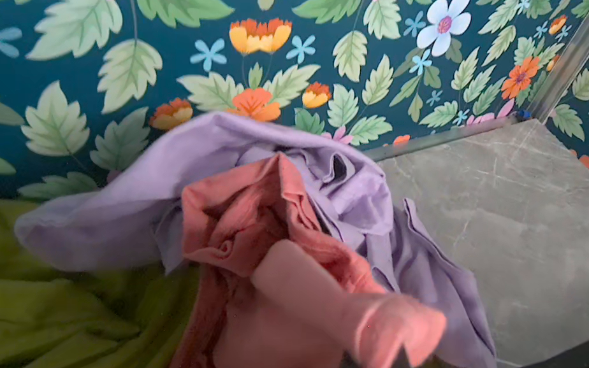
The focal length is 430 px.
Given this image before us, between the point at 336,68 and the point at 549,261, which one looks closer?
the point at 336,68

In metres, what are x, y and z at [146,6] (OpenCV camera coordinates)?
(-0.114, -0.134, 0.352)

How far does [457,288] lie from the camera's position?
1.185 feet

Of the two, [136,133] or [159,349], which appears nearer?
[159,349]

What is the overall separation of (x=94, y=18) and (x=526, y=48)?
602 millimetres

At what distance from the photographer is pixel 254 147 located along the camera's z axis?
1.072 feet

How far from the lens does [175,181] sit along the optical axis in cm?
31.6

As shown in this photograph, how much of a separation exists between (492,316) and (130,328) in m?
0.351

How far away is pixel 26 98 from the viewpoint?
37.3 cm

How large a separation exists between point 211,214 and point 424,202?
345 millimetres

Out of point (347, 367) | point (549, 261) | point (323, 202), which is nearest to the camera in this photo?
point (347, 367)

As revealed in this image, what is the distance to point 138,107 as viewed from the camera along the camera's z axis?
418 millimetres

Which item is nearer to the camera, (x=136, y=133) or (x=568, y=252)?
(x=136, y=133)

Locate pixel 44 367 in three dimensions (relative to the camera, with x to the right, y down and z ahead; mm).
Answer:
(-153, 105, 329)

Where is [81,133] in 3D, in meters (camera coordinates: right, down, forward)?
(-0.179, -0.046, 0.415)

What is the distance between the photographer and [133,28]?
1.187ft

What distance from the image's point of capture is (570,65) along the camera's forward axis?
678mm

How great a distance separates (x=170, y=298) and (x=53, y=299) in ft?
0.282

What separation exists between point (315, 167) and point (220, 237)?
0.098m

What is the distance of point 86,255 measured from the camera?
13.49 inches

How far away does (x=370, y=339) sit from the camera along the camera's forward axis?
8.9cm

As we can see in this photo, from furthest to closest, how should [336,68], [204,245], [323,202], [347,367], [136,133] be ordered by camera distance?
[336,68], [136,133], [323,202], [204,245], [347,367]

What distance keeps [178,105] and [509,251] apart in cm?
42.3
